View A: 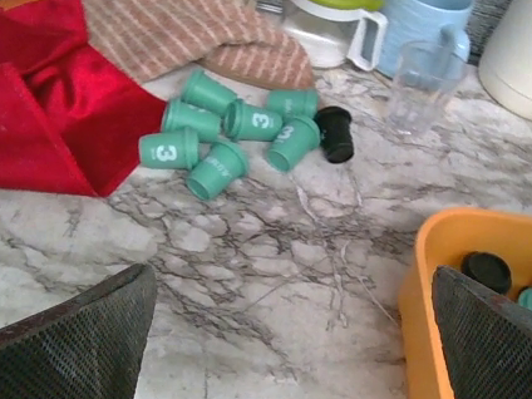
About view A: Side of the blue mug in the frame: right.
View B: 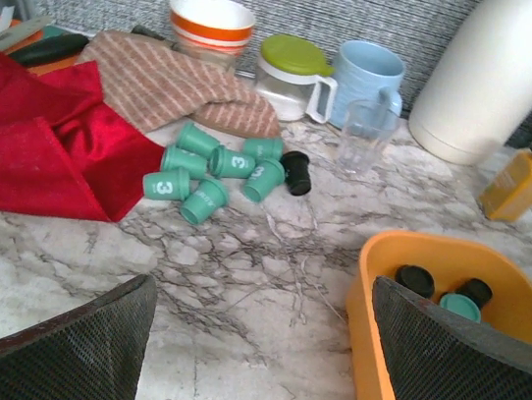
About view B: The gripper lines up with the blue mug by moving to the right.
